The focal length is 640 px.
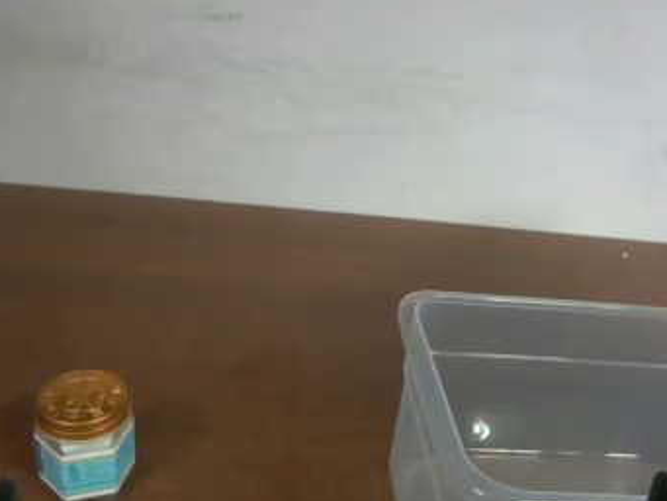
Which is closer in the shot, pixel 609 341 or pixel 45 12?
pixel 609 341

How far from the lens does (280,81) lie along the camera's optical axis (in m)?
0.582

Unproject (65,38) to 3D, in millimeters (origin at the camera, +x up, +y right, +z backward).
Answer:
(180, -228, -551)

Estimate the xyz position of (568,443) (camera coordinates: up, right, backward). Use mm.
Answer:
(-111, 136, -359)

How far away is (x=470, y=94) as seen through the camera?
60.3cm

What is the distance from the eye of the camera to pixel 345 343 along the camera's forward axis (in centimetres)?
43.8

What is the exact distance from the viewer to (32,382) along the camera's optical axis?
1.185 feet

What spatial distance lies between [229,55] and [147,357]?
295 millimetres

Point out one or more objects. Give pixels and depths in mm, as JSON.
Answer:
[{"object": "small gold-lidded jar", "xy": [85, 433], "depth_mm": 272}]

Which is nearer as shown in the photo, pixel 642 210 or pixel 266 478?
pixel 266 478

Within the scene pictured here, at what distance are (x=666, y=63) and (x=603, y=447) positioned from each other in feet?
1.350

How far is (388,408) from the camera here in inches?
15.05

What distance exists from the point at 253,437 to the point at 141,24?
14.92 inches

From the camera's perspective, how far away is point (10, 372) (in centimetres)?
36.6

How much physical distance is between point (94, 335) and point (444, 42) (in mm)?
391

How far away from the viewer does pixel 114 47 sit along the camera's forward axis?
558 millimetres

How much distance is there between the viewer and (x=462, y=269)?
1.863ft

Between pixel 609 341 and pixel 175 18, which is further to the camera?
pixel 175 18
